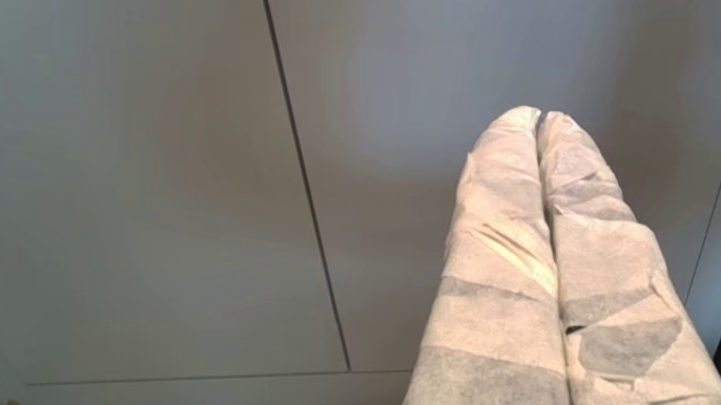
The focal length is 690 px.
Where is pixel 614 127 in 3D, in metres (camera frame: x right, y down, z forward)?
(0.263, -0.078, 0.676)

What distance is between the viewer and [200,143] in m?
0.721

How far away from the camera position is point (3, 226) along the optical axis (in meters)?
0.819

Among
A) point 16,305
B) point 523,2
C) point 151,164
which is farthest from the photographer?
point 16,305

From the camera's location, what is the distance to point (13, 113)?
0.707 meters

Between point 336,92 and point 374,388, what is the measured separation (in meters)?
0.530

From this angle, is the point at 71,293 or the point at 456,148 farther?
the point at 71,293

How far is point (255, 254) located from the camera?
838mm

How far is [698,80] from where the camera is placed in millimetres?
628

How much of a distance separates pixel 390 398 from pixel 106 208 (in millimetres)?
493

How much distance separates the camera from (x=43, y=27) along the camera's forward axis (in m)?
0.638

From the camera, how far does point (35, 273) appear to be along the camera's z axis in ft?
2.863

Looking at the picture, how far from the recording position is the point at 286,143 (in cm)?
71.6

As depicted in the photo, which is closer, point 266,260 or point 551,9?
point 551,9

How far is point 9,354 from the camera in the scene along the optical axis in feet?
3.257

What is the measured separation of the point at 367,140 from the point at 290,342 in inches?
14.63

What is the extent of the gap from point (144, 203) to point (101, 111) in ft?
0.404

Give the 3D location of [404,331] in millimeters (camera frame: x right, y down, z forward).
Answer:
(62, 172, 934)

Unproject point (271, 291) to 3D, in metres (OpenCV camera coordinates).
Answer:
(-0.105, 0.108, 0.884)

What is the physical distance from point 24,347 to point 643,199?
0.811 metres

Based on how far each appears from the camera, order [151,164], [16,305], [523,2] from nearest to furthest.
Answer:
[523,2], [151,164], [16,305]

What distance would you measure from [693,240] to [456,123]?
1.134 feet

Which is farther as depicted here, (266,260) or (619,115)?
(266,260)
